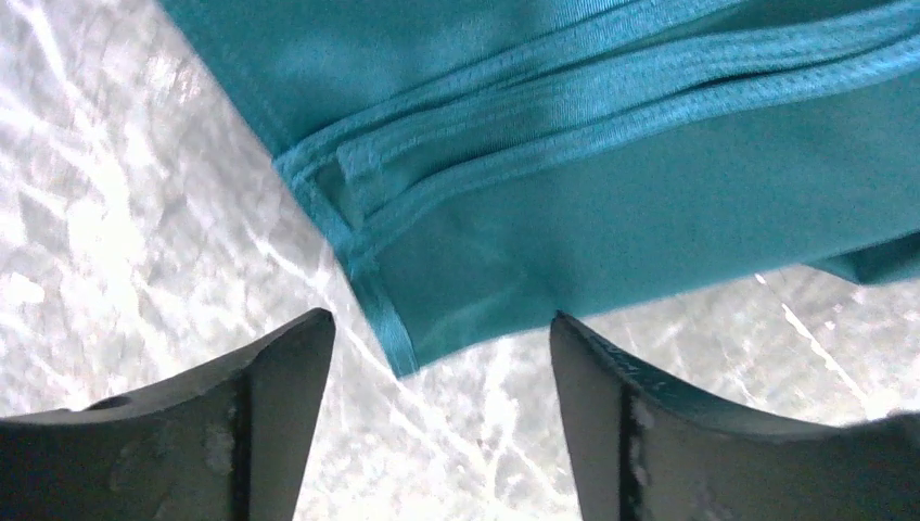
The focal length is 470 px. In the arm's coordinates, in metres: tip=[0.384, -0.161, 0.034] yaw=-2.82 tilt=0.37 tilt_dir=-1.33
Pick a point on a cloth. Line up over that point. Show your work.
Cloth: pixel (586, 156)
Spot straight below the gripper: (439, 303)
Error right in the image ≈ 0.044 m
Error up in the image ≈ 0.049 m
Image right, in the arm's axes = (cos(yaw), sin(yaw)) = (cos(-2.82), sin(-2.82)) = (-0.949, -0.316)
Image up, in the arm's axes = (-sin(yaw), cos(yaw)) = (0.316, -0.949)
Move = error right × image right + error up × image up = 0.044 × (-0.949, -0.316) + 0.049 × (0.316, -0.949) = (-0.026, -0.060) m
Goal = tip + move = (0.384, -0.161) + (-0.026, -0.060) = (0.358, -0.221) m
Distance to move = √((-0.026)² + (-0.060)²) = 0.065 m
Lined up already (within 0.02 m)? 0.065 ≥ 0.02, so no
